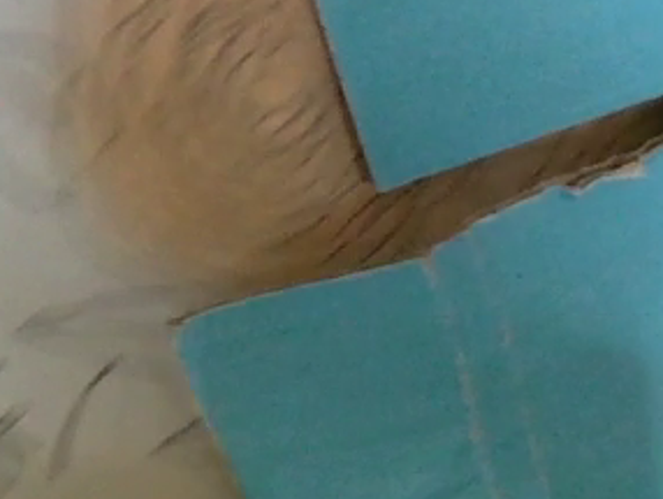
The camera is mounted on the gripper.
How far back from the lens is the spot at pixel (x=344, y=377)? About 9 centimeters
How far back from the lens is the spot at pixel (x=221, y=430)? About 9 centimeters
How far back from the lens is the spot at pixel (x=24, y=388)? About 9 centimeters
